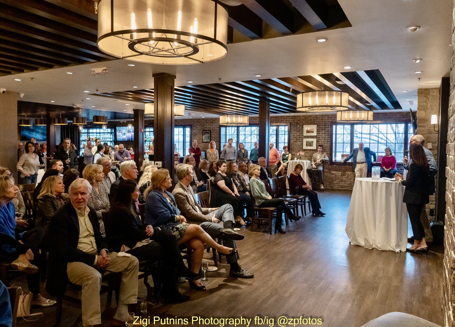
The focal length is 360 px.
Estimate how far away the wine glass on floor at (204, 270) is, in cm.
433.6
